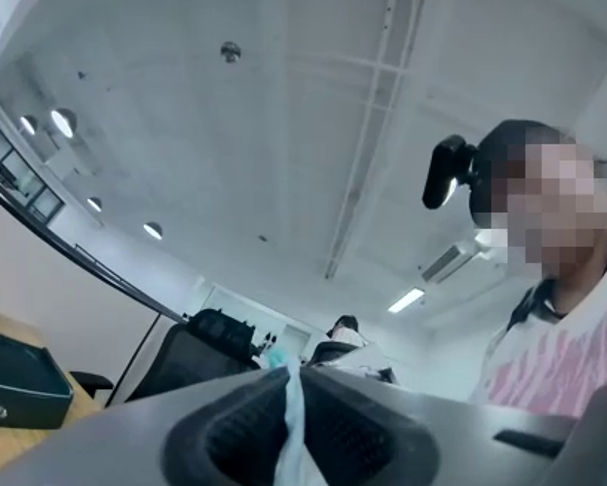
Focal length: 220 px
Operator: From where the camera is, is the spot at pixel (189,293) the more distant one compared to the spot at pixel (377,195)? Answer yes or no.
Robot: yes
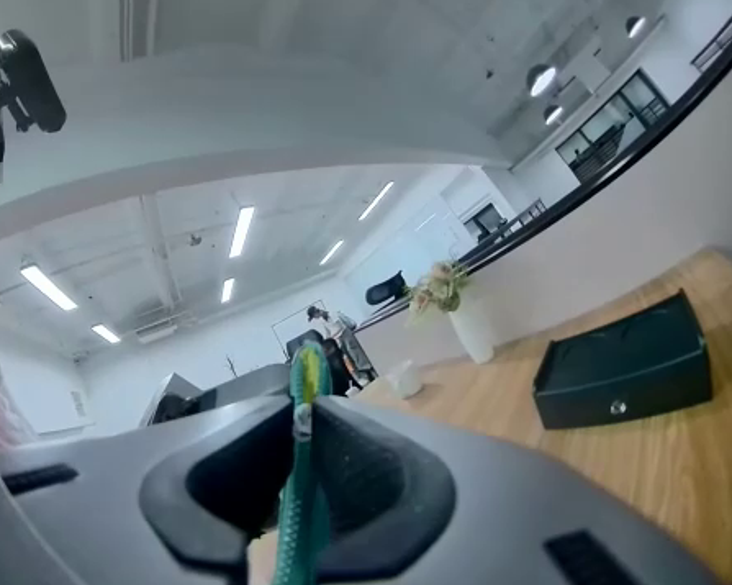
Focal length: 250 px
Operator: From where the camera is, is the spot at pixel (338,230) the more distant one compared to the spot at pixel (347,480)? Answer yes or no.
Robot: yes
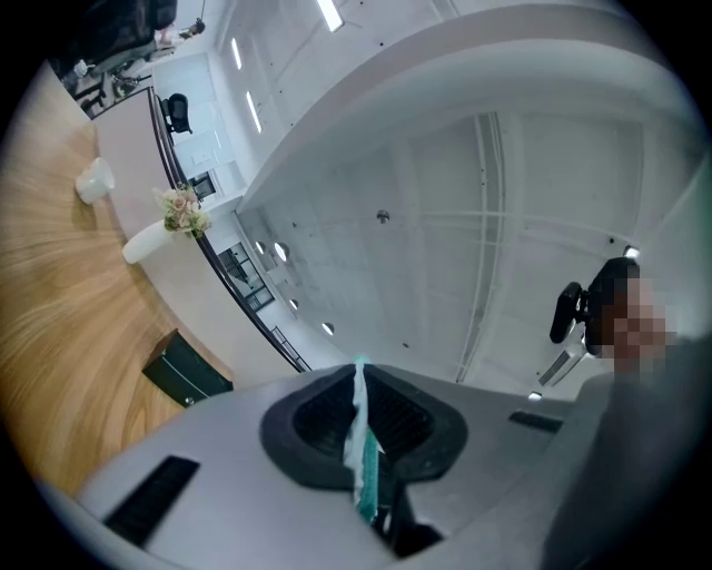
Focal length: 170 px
Operator: From where the camera is, is the spot at pixel (385,351) the more distant one compared to the spot at pixel (300,202)? Answer yes or no.
Robot: yes
